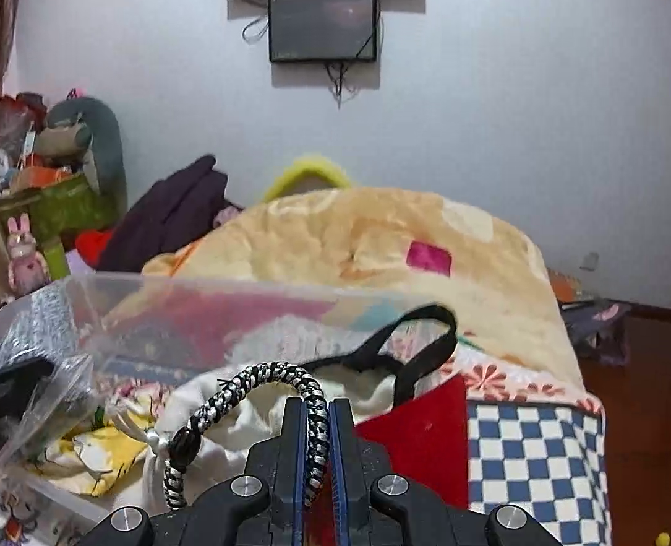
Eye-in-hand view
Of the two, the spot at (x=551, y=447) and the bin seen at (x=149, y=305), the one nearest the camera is the spot at (x=551, y=447).
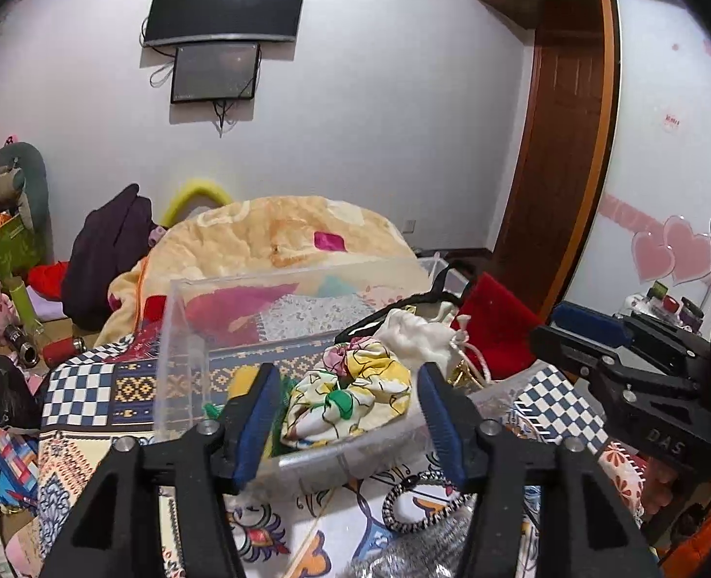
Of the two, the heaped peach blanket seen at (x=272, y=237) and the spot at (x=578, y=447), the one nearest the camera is the spot at (x=578, y=447).
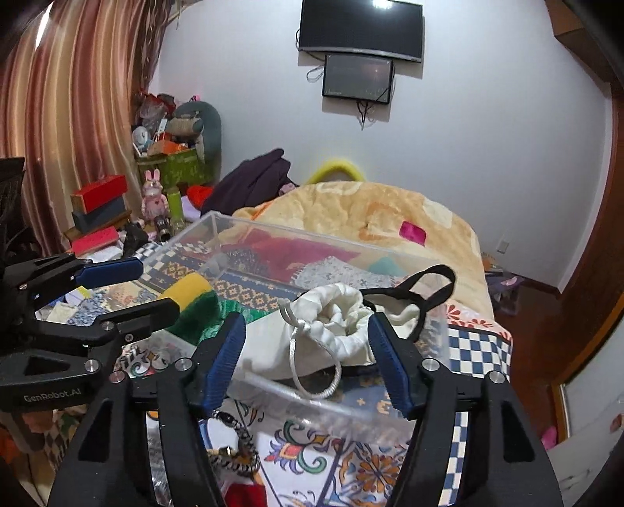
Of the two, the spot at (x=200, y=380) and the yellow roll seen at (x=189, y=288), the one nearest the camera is the spot at (x=200, y=380).
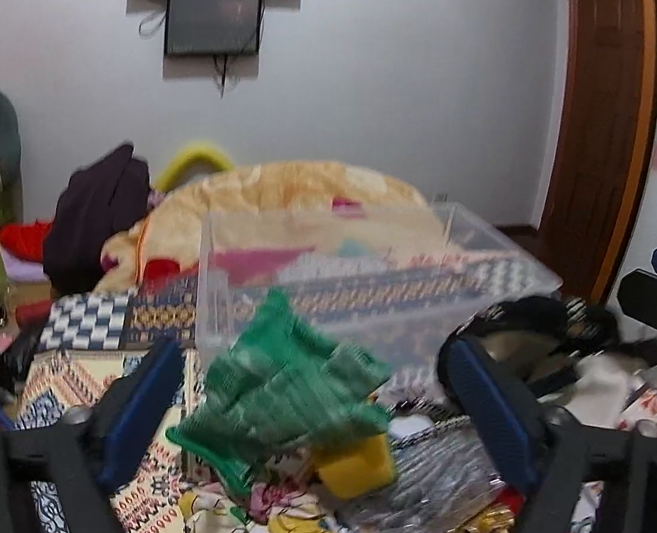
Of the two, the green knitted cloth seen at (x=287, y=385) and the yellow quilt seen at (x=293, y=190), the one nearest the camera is the green knitted cloth.
